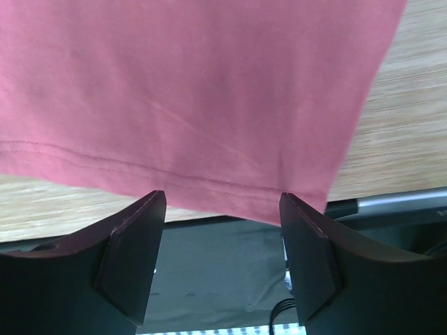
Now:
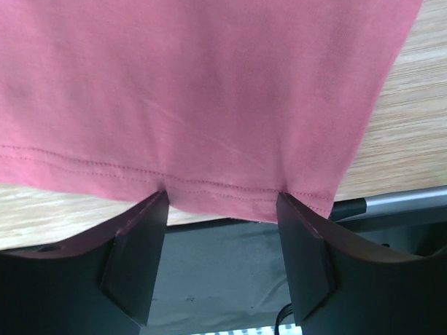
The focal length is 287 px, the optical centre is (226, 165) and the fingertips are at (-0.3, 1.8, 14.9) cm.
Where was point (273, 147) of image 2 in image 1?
[267, 147]
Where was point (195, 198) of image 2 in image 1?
[195, 195]
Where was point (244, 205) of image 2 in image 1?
[241, 203]
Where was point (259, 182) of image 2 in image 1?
[254, 180]
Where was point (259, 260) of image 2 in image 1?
[256, 257]
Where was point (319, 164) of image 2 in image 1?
[311, 164]
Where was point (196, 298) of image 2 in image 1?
[196, 293]
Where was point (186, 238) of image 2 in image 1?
[186, 234]
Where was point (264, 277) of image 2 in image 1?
[261, 275]
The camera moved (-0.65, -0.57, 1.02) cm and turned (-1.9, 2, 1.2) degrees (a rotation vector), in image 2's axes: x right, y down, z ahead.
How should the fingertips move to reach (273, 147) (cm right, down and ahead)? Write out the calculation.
Match in image 1: (267, 147)
Lens distortion: small
With the camera's turn undone = (267, 147) rotated by (1.9, -2, -1.2) degrees = (256, 137)
Disparity in x = 256 - 273 = -17 px
Pixels from centre = 256 - 226 = 30 px
Depth = (focal length * move right - pixels from centre * move ahead) / disparity = (287 * (-0.65) - 30 * 1.02) / (-17) = (-186.55 - 30.6) / (-17) = -217.15 / (-17) = 12.8 cm
Right of the camera = (x - centre x) * depth / focal length = (273 - 226) * 12.8 / 287 = 2.1 cm
Down from the camera = (y - centre y) * depth / focal length = (147 - 165) * 12.8 / 287 = -0.8 cm
From the fingertips = (right, down, depth) - fingertips = (2.1, -0.8, 12.8) - (-0.3, 1.8, 14.9) = (2.4, -2.6, -2.1) cm
Between the fingers? no
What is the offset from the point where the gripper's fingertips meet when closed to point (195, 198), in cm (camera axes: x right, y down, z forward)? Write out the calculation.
Match in image 1: (195, 195)
Lens distortion: small
With the camera's turn undone = (195, 195) rotated by (1.9, -2, -1.2) degrees = (185, 186)
Disparity in y = 186 - 198 = -12 px
Pixels from centre = 186 - 165 = 21 px
Depth = (focal length * move down - pixels from centre * move ahead) / disparity = (287 * (-0.57) - 21 * 1.02) / (-12) = (-163.59 - 21.42) / (-12) = -185.01 / (-12) = 15.4 cm
Right of the camera = (x - centre x) * depth / focal length = (195 - 226) * 15.4 / 287 = -1.7 cm
Down from the camera = (y - centre y) * depth / focal length = (198 - 165) * 15.4 / 287 = 1.8 cm
From the fingertips = (right, down, depth) - fingertips = (-1.7, 1.8, 15.4) - (-0.3, 1.8, 14.9) = (-1.4, 0.0, 0.5) cm
Between the fingers? yes
